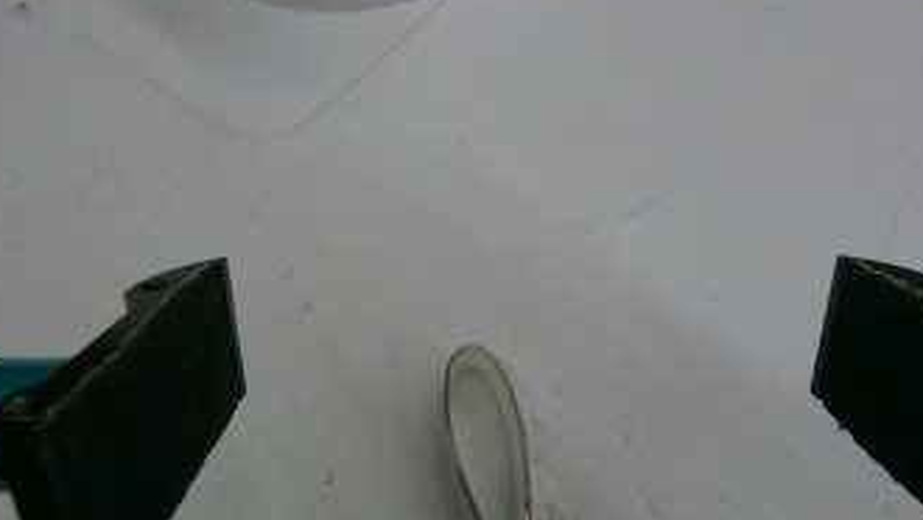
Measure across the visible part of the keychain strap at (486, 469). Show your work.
Physical size: about 2.0 cm
Edges: (460, 475), (529, 462)
Size in the image = sqrt((529 - 460)^2 + (475 - 462)^2) = 70 px
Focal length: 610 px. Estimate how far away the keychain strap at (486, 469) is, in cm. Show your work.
Depth = focal length * physical size / size in the image = 610 * 2.0 / 70 = 17.4 cm
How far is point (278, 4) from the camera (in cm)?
27.8
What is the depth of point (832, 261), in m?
0.204
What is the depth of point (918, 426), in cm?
7.5
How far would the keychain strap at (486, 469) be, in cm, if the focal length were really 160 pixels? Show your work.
Depth = focal length * physical size / size in the image = 160 * 2.0 / 70 = 4.6 cm
